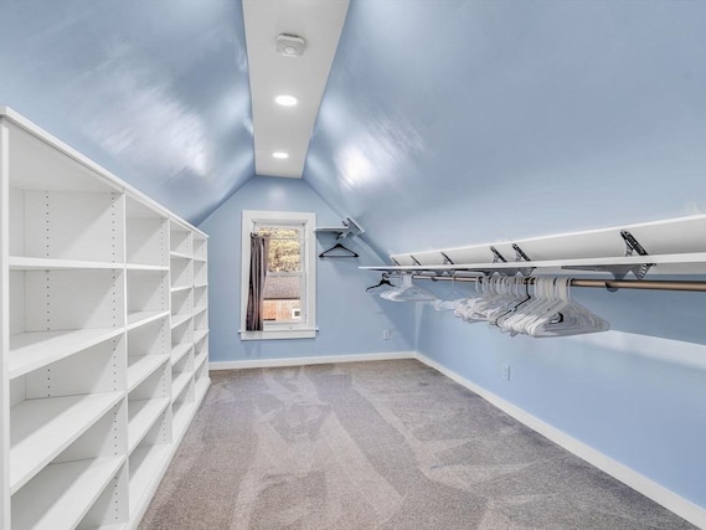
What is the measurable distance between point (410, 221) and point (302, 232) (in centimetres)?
227

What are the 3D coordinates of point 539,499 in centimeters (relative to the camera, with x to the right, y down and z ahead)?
(101, 128, 207)

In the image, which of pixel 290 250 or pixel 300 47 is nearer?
pixel 300 47

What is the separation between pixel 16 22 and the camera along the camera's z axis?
1121mm

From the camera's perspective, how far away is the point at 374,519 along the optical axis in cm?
196

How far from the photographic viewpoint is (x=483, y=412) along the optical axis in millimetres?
3327

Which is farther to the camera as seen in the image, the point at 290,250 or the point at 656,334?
the point at 290,250

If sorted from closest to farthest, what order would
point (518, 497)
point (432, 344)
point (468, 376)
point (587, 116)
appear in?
point (587, 116), point (518, 497), point (468, 376), point (432, 344)

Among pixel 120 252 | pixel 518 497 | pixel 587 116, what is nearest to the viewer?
pixel 587 116

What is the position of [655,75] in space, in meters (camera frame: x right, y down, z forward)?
(0.85, -0.53, 1.06)

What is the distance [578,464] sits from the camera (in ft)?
7.90

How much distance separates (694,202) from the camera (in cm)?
132

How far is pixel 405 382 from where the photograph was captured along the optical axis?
4257 millimetres

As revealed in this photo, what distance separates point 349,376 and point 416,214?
7.49ft

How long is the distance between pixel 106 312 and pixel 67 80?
0.93m

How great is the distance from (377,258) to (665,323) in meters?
3.70

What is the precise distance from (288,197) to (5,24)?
4.04 meters

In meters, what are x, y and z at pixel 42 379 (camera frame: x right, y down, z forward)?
(-1.33, 0.49, 1.72)

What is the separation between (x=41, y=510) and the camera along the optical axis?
141 centimetres

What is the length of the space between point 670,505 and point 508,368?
57.7 inches

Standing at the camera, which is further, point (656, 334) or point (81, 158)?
point (656, 334)

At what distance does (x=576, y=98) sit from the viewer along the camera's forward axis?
129 cm

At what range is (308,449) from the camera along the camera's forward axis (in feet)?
8.99
